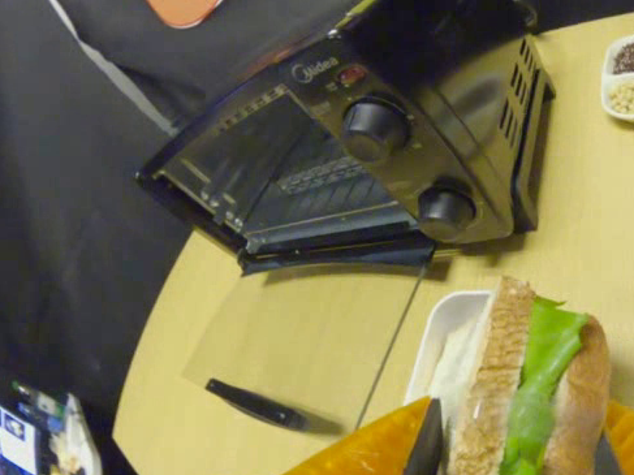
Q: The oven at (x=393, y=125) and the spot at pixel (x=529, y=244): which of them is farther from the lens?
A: The spot at pixel (x=529, y=244)
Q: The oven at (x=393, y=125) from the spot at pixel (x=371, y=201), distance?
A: 6.1 in
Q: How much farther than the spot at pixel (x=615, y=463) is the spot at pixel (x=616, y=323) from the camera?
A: 4.1 in
